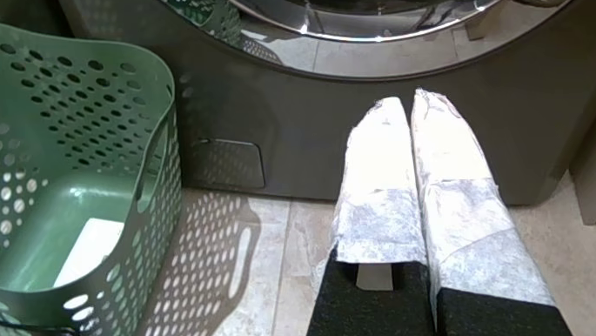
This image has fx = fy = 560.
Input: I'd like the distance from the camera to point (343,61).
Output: 624 mm
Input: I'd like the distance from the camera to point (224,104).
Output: 739 mm
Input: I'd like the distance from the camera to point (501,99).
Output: 667 mm
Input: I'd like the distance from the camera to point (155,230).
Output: 724 mm
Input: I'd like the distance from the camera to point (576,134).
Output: 720 mm
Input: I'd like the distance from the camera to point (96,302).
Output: 575 mm
